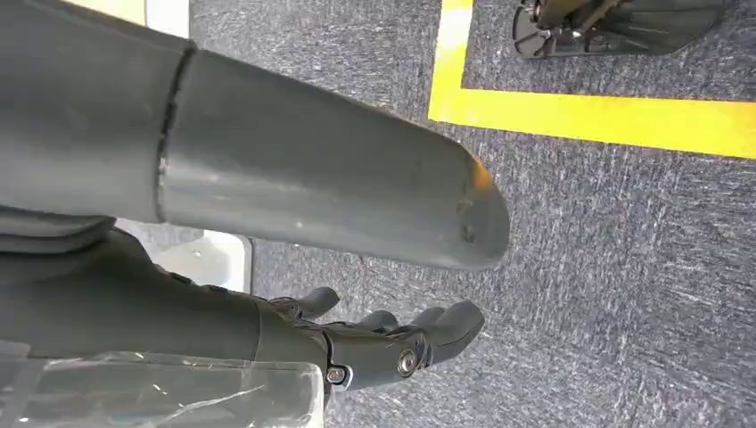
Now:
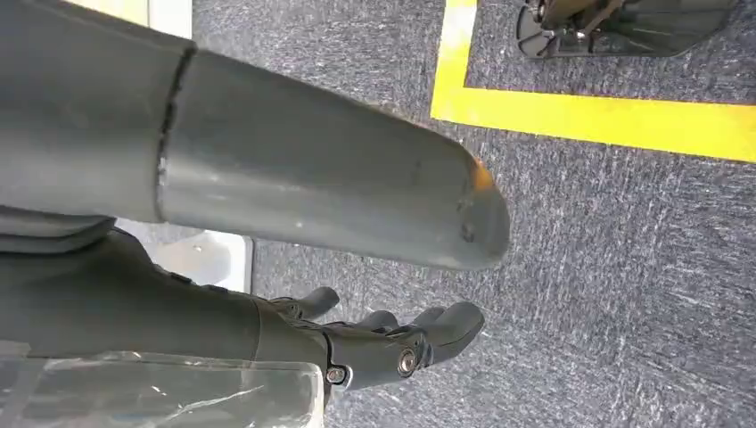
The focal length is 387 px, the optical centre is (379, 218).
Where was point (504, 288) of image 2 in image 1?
[504, 288]
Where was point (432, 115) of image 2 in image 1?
[430, 116]
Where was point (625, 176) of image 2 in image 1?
[623, 174]
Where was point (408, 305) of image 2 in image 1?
[408, 307]
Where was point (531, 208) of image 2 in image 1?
[530, 208]
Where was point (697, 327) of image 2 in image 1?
[698, 325]
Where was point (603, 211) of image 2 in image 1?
[603, 210]
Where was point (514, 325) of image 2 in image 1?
[515, 325]
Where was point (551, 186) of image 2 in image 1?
[550, 186]
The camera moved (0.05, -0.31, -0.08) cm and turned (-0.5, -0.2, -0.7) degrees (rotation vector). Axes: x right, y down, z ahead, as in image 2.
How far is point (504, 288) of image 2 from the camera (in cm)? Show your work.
Same point in image 1: (504, 288)
Lens distortion: small
With the camera's turn undone = (504, 288) rotated by (0.5, 0.2, 0.7) degrees = (504, 286)
Shift in y = 286 − 288 = -2 px, too small to triangulate
Depth by eye ≈ 64.0 cm
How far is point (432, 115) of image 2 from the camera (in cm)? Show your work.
Same point in image 1: (430, 116)
Lens distortion: small
With the camera's turn undone = (430, 116) rotated by (0.5, 0.2, 0.7) degrees = (433, 113)
Shift in y = 113 − 115 = -2 px, too small to triangulate
Depth by eye ≈ 68.5 cm
